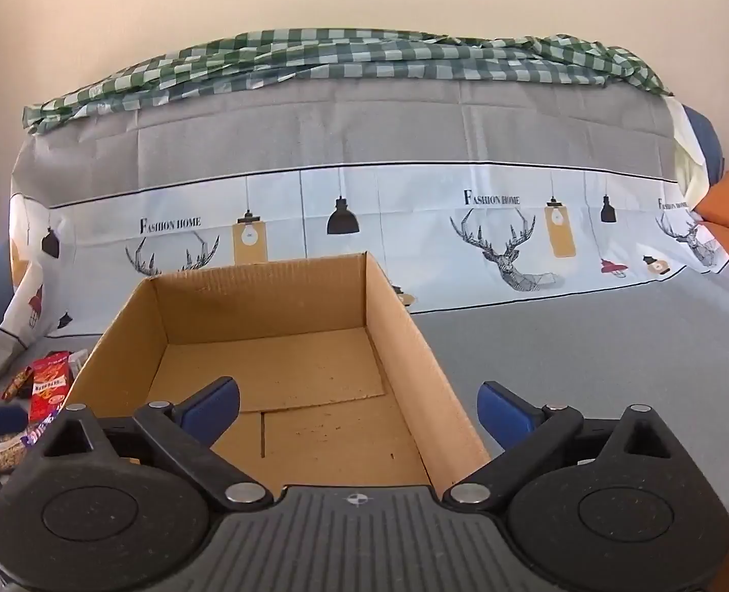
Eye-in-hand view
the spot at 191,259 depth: 63.7 centimeters
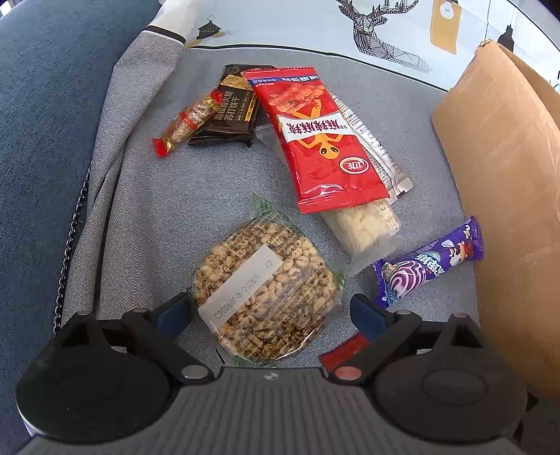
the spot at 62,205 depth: 12.2 centimeters
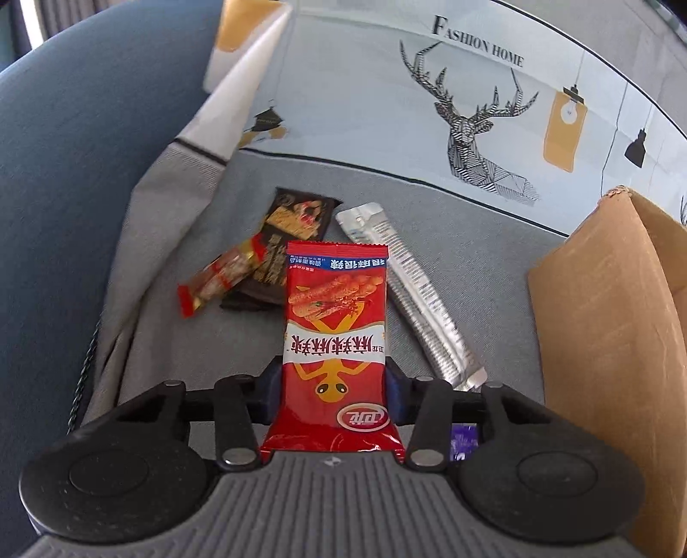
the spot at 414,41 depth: 29.2 centimeters
